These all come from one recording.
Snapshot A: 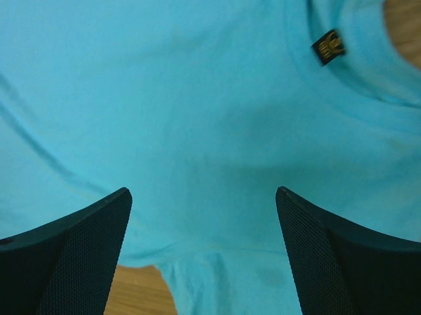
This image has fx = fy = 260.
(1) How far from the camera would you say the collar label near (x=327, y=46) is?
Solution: Approx. 15.3 cm
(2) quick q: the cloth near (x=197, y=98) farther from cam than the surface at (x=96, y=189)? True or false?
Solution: False
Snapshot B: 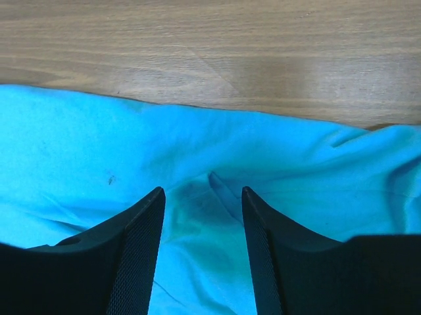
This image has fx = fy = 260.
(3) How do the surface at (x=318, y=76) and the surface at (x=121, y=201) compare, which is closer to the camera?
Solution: The surface at (x=318, y=76)
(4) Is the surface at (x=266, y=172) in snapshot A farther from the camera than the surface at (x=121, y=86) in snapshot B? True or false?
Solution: True
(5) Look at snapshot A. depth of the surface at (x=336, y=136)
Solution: Approx. 18.6 cm
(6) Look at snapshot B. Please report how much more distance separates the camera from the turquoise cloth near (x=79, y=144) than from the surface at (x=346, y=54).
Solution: Approx. 5.1 cm
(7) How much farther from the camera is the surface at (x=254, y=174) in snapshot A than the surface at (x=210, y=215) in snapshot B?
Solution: 4.1 cm
